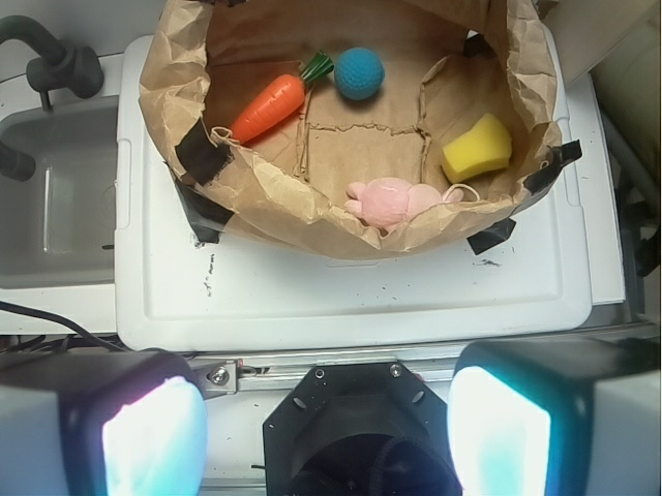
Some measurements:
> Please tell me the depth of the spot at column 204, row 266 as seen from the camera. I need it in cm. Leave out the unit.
29
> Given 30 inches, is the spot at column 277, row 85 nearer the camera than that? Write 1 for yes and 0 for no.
1
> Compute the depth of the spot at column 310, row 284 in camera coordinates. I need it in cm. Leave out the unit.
29
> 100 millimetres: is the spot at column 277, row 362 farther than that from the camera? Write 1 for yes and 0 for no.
1
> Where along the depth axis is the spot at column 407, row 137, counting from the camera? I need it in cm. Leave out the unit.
30
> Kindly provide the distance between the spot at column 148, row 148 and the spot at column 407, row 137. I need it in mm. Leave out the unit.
233
